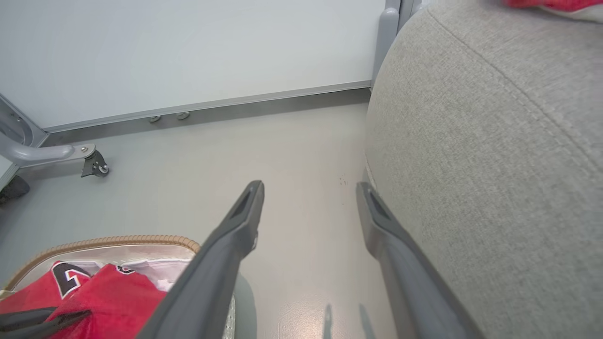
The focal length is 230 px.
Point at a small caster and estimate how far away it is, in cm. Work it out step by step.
Position in the image: (95, 165)
Edge pixels: (95, 150), (95, 175)
Span in pixels = 175 - 150 = 25 px
Real span: about 6.7 cm
Depth = focal length * real span / span in pixels = 230 * 6.7 / 25 = 61.6 cm
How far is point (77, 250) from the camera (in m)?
0.320
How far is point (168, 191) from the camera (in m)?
0.569
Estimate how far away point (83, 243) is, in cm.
31.9
